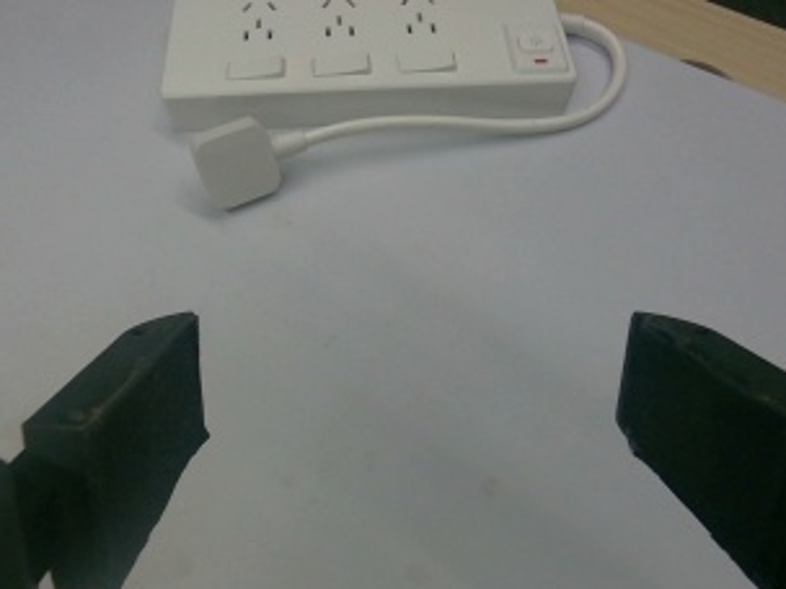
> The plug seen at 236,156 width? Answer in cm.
Roughly 3.7cm.
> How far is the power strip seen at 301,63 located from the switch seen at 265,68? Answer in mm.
Roughly 19mm.
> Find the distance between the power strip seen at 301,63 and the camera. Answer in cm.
Roughly 29.1cm.
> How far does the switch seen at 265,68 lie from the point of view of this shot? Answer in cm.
Roughly 28.6cm.
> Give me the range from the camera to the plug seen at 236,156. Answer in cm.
Roughly 26.0cm.
